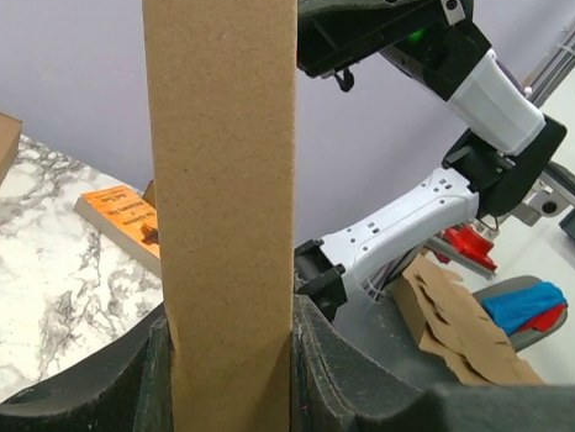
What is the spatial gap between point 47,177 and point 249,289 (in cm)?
65.2

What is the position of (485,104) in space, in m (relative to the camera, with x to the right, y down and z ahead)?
(0.191, -0.107, 0.484)

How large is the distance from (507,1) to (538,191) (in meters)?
0.336

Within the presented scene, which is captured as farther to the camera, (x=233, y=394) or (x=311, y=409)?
(x=233, y=394)

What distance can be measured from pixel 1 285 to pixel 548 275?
2.877 meters

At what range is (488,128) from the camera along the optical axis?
0.514m

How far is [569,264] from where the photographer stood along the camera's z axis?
8.807 ft

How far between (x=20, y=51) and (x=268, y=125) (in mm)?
762

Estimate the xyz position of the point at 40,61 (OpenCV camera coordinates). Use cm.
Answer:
(-37.4, -23.4, 72.0)

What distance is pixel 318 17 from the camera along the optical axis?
0.257m

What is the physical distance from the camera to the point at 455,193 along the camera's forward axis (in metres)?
0.577

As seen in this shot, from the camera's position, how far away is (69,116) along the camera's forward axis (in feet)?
2.498

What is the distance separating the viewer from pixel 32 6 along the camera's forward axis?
0.686 m

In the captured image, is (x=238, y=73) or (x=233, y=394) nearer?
(x=238, y=73)

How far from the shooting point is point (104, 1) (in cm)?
69.4

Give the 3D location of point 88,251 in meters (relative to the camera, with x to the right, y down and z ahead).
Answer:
(-0.248, 0.044, 0.586)

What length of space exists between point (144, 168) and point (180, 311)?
744 millimetres

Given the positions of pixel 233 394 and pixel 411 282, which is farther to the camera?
pixel 411 282

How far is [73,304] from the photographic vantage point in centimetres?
50.2

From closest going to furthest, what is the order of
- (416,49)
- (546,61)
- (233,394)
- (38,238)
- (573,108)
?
(233,394) < (416,49) < (38,238) < (546,61) < (573,108)

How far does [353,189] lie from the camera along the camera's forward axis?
871 mm

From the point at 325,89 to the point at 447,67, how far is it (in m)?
0.399

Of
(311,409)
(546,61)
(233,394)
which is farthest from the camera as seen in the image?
(546,61)
